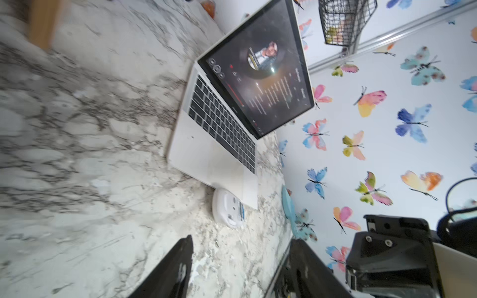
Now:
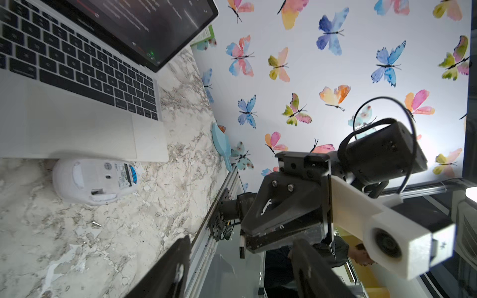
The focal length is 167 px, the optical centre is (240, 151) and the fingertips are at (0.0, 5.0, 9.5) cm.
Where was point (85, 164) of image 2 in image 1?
[227, 194]
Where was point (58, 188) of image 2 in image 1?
[216, 206]
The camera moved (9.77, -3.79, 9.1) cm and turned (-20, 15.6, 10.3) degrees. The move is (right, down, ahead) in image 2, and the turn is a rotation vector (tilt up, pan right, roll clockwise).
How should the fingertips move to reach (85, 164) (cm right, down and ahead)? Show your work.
Match in image 1: (227, 194)
Lens distortion: small
Without the rotation = (227, 194) rotated by (20, -15.6, -10.3) degrees = (183, 141)
Shift in x = 183 − 85 = 98 px
Pixels from centre = 183 − 240 = -57 px
Depth = (focal length × move right − pixels from centre × move ahead) / shift = (167 × 9.77 − (-57) × 9.1) / 98 = (1631.59 − (-518.7)) / 98 = 2150.29 / 98 = 21.9 cm
Right of the camera ≈ -20.4 cm
Down from the camera ≈ 1.5 cm
Offset = (right, down, depth) − fingertips = (-20.4, 1.5, 21.9) − (0.0, 5.0, 9.5) = (-20.4, -3.5, 12.4) cm
Would the fingertips close on that exact spot? no
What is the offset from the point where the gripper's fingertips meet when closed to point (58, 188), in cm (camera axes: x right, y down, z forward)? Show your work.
Match in image 1: (216, 206)
Lens distortion: small
Without the rotation = (216, 206) rotated by (20, -15.6, -10.3) degrees = (175, 155)
Shift in x = 175 − 58 = 117 px
Pixels from centre = 175 − 240 = -65 px
Depth = (focal length × move right − pixels from centre × move ahead) / shift = (167 × 9.77 − (-65) × 9.1) / 117 = (1631.59 − (-591.5)) / 117 = 2223.09 / 117 = 19.0 cm
Right of the camera ≈ -20.8 cm
Down from the camera ≈ 3.8 cm
Offset = (right, down, depth) − fingertips = (-20.8, 3.8, 19.0) − (0.0, 5.0, 9.5) = (-20.8, -1.2, 9.5) cm
Would the fingertips close on that exact spot? no
